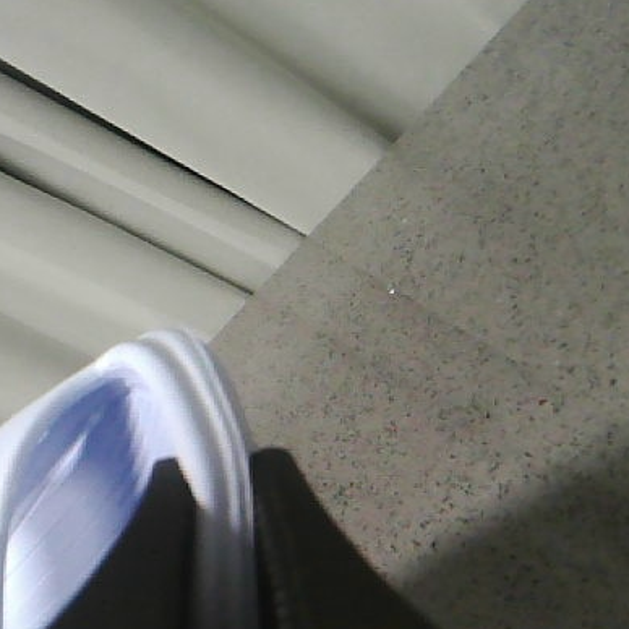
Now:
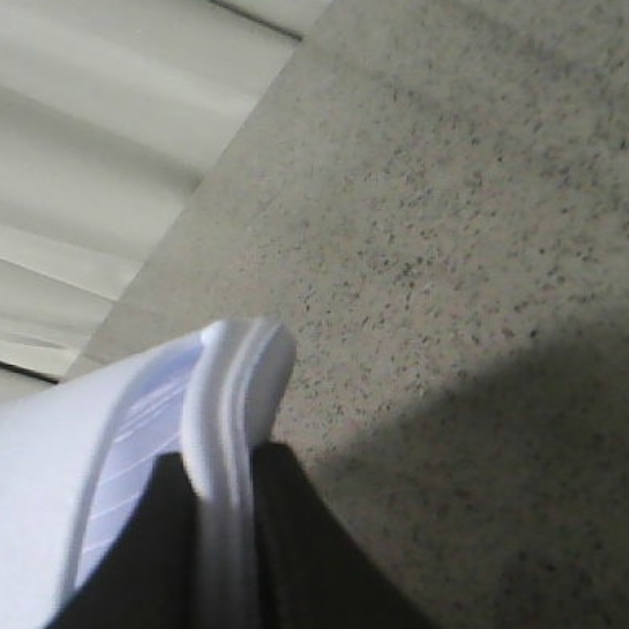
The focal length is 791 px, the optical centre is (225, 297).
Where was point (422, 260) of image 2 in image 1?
[352, 485]
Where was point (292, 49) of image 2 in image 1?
[241, 301]
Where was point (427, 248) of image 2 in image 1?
[355, 477]
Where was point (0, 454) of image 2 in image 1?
hidden
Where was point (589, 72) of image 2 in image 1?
[466, 363]
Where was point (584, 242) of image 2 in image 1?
[466, 482]
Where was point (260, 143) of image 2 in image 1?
hidden
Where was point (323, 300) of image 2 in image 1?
hidden
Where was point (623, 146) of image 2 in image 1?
[488, 418]
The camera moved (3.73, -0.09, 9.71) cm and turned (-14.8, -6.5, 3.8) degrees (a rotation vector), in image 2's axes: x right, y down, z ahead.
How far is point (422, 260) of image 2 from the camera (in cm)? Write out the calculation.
Match in image 1: (352, 485)
Lens distortion: small
With the camera's turn undone = (352, 485) rotated by (14.8, 6.5, -3.8) degrees = (448, 267)
Disparity in x = 448 - 422 = 26 px
Pixels from centre = 448 - 225 = 223 px
Depth = (focal length × move right - pixels from centre × move ahead) / disparity = (791 × 3.73 - 223 × 9.71) / 26 = (2950.43 - 2165.33) / 26 = 785.1 / 26 = 30.2 cm
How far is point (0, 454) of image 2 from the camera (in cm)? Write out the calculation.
Match in image 1: hidden, so can't triangulate
Depth by eye ≈ 16.9 cm
